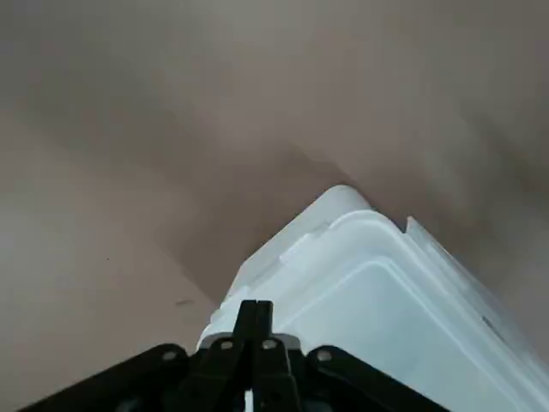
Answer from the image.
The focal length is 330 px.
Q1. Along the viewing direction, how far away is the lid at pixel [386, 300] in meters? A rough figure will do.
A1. 0.16

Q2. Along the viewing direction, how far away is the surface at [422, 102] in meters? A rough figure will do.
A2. 0.26

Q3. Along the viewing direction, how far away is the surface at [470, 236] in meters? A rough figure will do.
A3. 0.29

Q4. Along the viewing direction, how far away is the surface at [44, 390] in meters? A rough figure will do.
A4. 0.38

